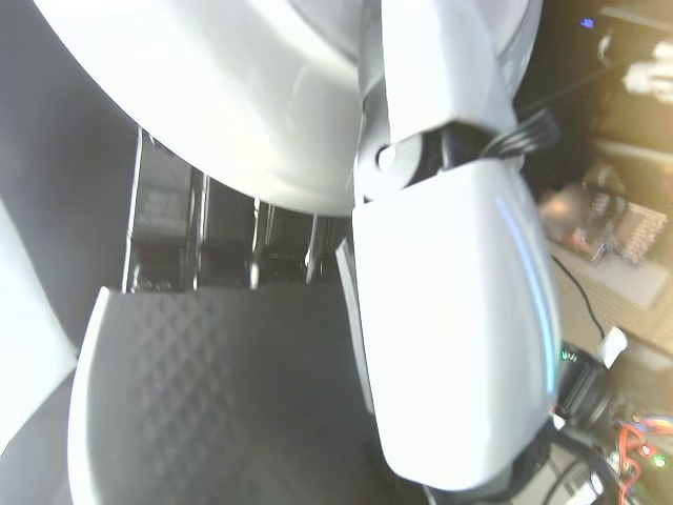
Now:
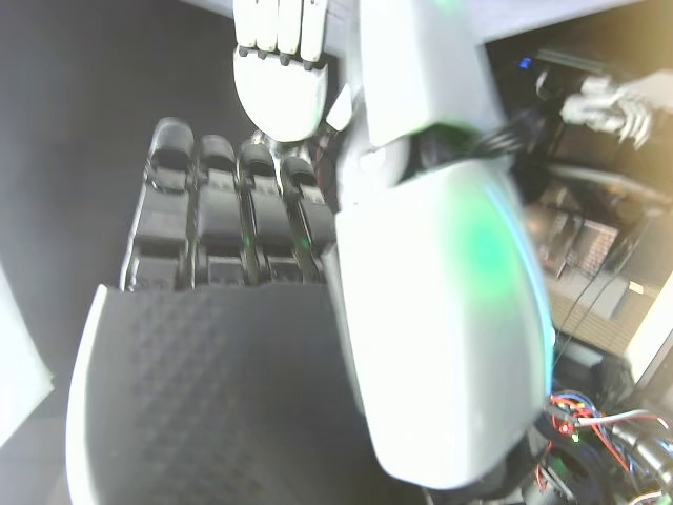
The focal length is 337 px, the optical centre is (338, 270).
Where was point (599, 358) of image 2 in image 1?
[667, 363]
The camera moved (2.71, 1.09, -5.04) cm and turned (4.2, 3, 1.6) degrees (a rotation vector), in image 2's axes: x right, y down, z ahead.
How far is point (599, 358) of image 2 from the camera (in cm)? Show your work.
Match in image 1: (667, 363)
Lens distortion: too large to triangulate
Estimated depth ≈ 46.3 cm
